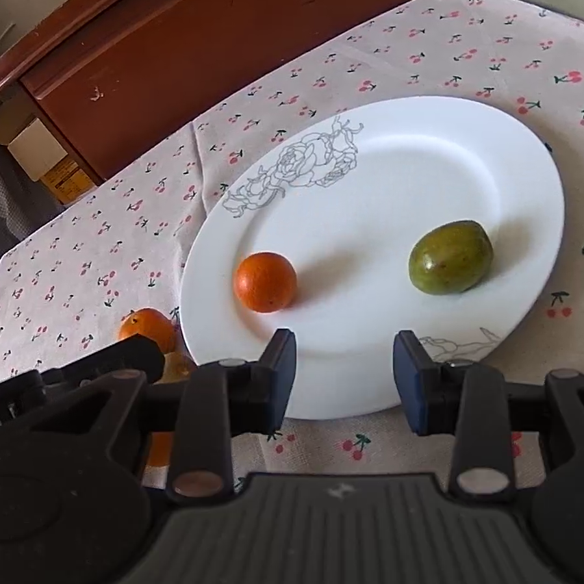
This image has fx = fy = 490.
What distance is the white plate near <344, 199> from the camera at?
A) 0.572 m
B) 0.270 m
B
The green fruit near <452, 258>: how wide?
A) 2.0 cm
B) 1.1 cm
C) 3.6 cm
C
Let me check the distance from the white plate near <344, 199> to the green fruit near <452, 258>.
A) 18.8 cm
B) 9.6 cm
B
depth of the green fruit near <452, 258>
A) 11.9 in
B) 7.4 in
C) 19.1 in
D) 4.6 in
B
